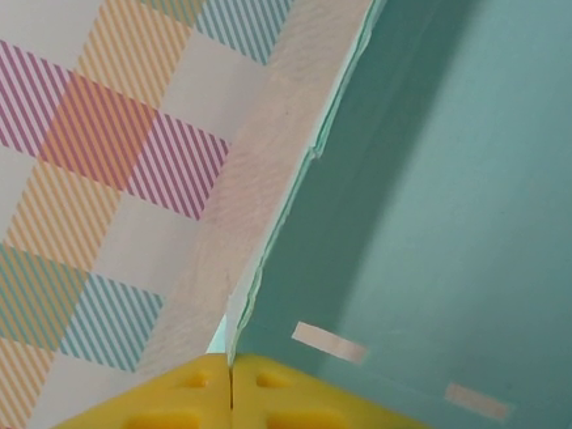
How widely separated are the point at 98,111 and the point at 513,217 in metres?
0.43

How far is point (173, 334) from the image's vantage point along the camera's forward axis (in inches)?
18.17

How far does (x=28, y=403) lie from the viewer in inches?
19.52

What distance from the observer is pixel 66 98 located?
45.8cm

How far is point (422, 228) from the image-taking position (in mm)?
119

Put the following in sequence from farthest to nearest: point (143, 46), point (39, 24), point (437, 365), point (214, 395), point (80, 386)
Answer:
point (80, 386) → point (143, 46) → point (39, 24) → point (437, 365) → point (214, 395)

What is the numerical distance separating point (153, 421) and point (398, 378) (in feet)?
0.20

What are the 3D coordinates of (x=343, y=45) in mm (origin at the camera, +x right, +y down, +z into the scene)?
(42, -124, 377)

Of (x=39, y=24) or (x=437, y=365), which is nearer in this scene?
(x=437, y=365)

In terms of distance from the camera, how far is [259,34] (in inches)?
20.48

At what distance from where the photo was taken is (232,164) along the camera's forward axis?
0.49m

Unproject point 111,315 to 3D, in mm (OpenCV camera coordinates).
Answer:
(-178, 104, 514)

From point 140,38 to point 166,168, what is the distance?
12.8 centimetres

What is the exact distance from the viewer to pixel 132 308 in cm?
52.0

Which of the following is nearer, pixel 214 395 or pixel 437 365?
pixel 214 395

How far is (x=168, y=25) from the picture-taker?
48.2cm

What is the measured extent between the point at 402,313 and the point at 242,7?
46.1 cm
